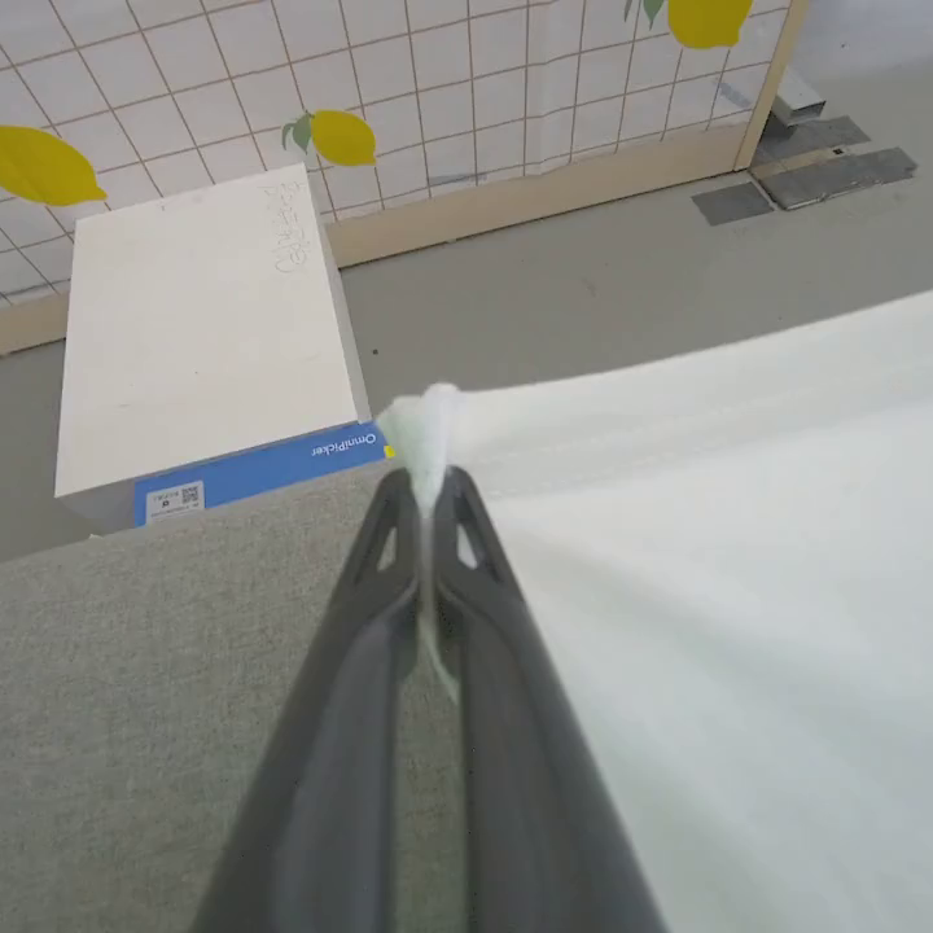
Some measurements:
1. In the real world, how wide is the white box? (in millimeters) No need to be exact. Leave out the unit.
222
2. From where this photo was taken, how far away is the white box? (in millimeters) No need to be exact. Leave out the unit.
480
